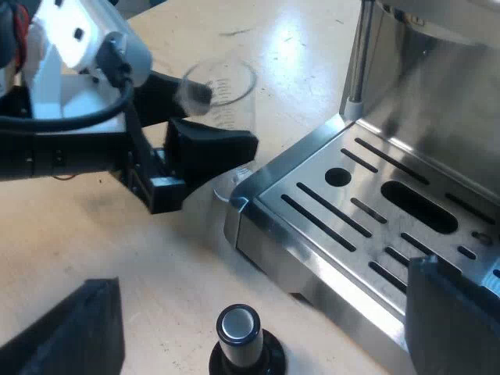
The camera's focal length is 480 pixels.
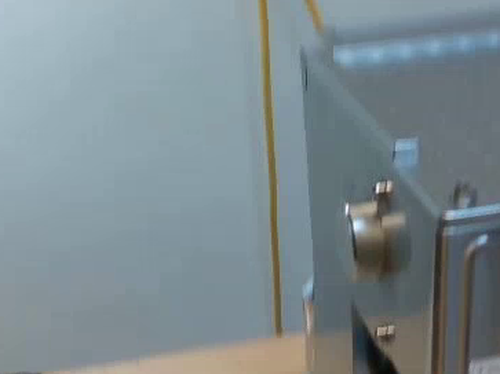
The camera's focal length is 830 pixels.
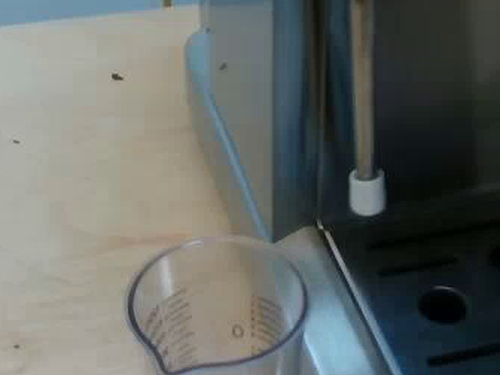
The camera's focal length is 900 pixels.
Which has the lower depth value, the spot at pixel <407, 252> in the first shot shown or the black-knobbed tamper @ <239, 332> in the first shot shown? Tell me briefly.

The black-knobbed tamper @ <239, 332> in the first shot shown is closer.

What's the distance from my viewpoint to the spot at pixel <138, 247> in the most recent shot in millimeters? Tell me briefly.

The camera is 440mm from the spot at pixel <138, 247> in the most recent shot.

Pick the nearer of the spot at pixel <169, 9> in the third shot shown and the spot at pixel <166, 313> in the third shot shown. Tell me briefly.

Closer: the spot at pixel <166, 313> in the third shot shown

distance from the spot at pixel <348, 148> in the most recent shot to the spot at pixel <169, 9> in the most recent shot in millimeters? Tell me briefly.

Close to 319mm.

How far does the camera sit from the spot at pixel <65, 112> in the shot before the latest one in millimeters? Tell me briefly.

1185mm, roughly.

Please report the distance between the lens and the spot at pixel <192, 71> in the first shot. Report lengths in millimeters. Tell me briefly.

Somewhere near 364mm.

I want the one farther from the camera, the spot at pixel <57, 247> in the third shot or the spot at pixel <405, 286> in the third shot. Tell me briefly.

The spot at pixel <57, 247> in the third shot is further.

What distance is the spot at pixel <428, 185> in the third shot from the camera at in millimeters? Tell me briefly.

Depth: 370mm.

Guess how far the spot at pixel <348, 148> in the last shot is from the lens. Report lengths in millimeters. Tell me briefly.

I'd say 338mm.

